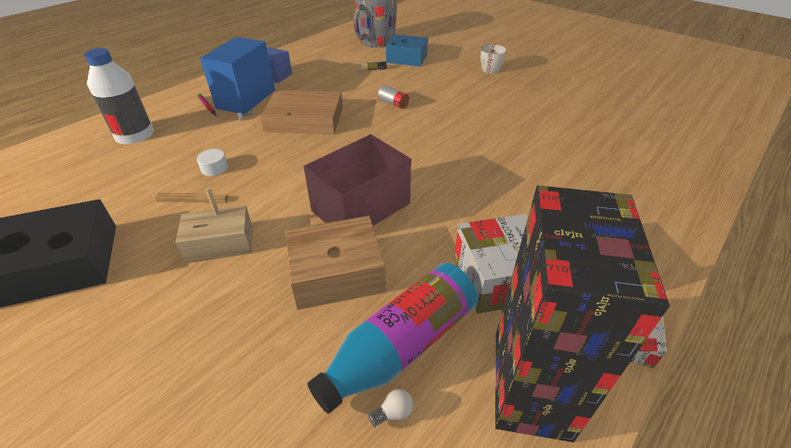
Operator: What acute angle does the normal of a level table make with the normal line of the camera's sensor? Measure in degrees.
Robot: 47°.
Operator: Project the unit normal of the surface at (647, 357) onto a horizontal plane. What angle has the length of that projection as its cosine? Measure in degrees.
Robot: 0°.
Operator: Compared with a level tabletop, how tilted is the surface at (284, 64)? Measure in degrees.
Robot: 90°.
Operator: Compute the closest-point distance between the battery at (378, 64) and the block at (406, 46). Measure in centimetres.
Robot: 2.2 cm.
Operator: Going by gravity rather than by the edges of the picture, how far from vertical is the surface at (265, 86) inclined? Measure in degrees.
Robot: 0°.
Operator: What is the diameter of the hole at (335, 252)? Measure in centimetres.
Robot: 1.7 cm.
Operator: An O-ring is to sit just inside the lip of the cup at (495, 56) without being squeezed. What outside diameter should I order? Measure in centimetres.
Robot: 4.6 cm.
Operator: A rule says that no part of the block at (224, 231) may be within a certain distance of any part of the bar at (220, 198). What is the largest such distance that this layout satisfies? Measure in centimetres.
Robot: 5.2 cm.
